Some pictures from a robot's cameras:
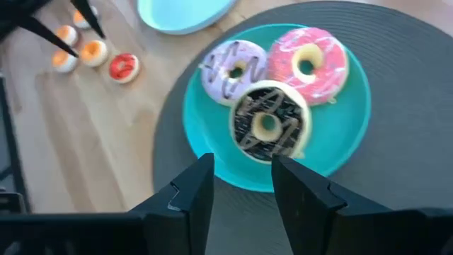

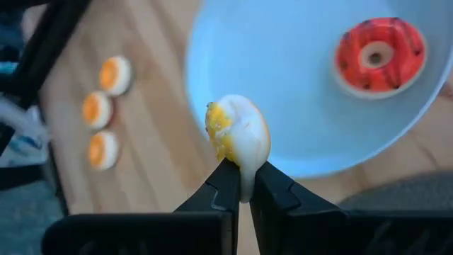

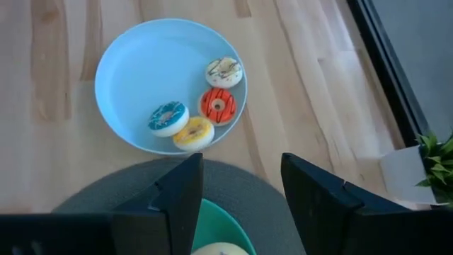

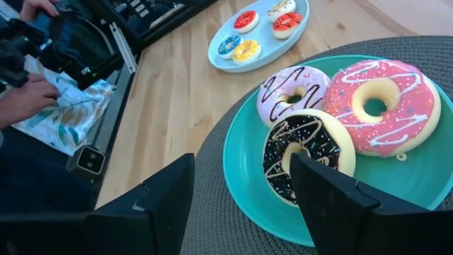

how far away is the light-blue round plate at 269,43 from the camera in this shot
37.4cm
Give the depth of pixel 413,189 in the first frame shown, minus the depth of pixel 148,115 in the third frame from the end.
-6.2cm
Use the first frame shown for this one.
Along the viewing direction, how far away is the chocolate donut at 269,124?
22.8cm
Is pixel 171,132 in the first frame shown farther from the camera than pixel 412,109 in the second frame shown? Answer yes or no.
yes
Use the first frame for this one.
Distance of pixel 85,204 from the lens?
30.8cm
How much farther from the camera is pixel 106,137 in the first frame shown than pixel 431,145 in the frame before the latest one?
9.0cm
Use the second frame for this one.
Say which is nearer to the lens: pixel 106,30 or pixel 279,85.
pixel 279,85
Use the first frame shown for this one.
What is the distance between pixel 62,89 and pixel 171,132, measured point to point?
24.8cm
